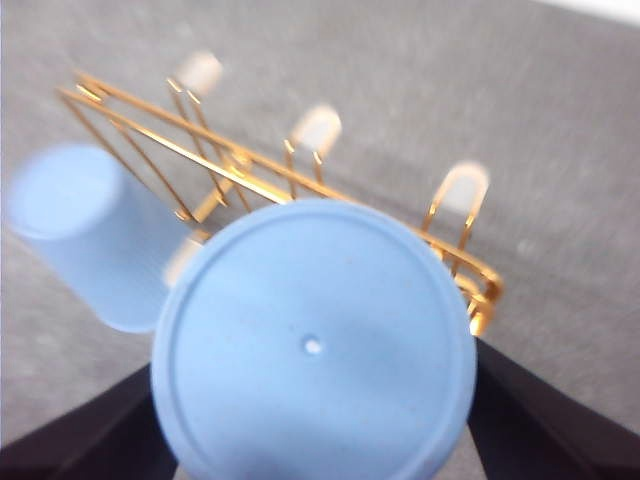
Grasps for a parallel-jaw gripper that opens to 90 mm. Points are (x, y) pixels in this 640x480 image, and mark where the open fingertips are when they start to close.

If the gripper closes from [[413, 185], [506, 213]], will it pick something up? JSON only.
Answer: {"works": true}

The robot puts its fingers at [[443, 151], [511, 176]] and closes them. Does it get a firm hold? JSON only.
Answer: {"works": false, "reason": "slips"}

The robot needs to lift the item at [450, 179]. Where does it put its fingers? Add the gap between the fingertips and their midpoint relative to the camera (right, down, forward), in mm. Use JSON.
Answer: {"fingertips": [[427, 186], [493, 211]], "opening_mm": 55, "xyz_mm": [105, -32, 363]}

